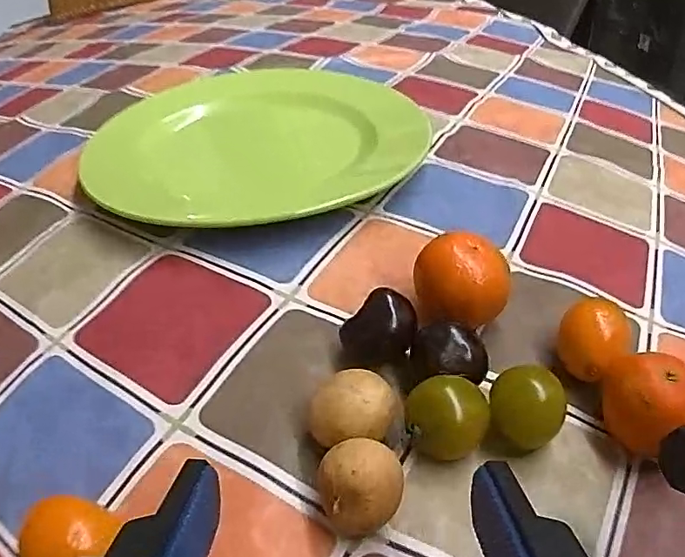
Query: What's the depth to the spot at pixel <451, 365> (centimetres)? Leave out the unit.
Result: 18.0
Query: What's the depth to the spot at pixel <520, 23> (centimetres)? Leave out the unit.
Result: 65.2
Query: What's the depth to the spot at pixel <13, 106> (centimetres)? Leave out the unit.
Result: 46.5
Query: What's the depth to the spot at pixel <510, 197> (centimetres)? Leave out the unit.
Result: 30.1
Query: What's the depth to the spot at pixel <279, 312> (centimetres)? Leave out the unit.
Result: 22.7
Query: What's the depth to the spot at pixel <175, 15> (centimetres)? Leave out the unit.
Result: 72.4
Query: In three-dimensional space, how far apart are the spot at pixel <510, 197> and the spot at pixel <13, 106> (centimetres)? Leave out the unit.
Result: 48.9
